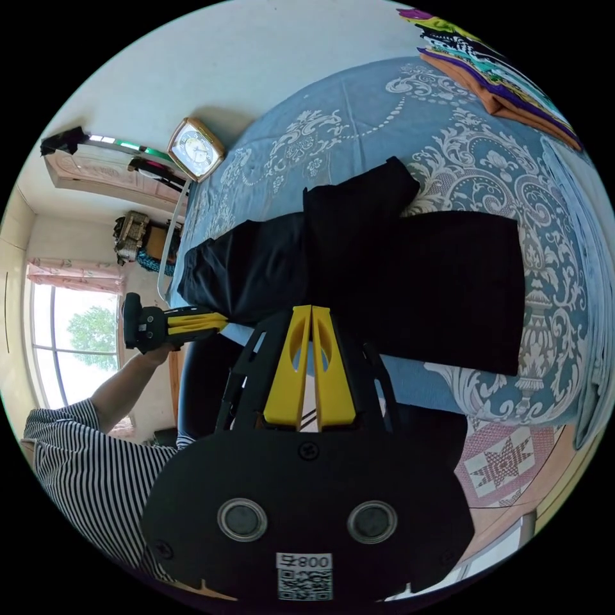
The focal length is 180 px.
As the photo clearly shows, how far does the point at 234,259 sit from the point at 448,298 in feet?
1.660

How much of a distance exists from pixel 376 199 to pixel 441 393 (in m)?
0.282

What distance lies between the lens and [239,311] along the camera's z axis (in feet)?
1.477

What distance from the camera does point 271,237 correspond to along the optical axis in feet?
1.324

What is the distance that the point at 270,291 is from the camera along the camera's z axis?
1.258 ft

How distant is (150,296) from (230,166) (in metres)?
2.931

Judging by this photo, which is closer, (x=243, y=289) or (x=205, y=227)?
(x=243, y=289)

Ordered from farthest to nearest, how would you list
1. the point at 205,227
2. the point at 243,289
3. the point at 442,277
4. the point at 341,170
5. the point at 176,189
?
the point at 176,189 → the point at 205,227 → the point at 243,289 → the point at 341,170 → the point at 442,277

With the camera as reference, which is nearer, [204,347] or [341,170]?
[341,170]

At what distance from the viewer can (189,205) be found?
0.986 meters

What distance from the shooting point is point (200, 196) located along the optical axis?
0.880 m

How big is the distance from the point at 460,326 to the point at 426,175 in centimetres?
24.6

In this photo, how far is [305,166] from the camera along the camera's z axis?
368 millimetres

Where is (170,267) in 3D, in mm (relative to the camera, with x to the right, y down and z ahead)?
(-2063, -686, 2129)

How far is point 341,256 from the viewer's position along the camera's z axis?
0.792 ft

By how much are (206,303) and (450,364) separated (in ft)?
2.148

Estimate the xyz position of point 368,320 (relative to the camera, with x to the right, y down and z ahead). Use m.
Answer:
(0.082, 0.009, 0.246)

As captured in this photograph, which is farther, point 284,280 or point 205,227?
point 205,227

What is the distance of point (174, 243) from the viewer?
1960 millimetres

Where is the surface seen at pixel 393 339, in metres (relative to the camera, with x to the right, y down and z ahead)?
(0.110, 0.033, 0.224)

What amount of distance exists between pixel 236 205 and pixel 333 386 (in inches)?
26.62

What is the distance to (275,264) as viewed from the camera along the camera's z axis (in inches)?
15.04

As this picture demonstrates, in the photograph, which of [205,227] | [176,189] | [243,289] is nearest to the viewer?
[243,289]
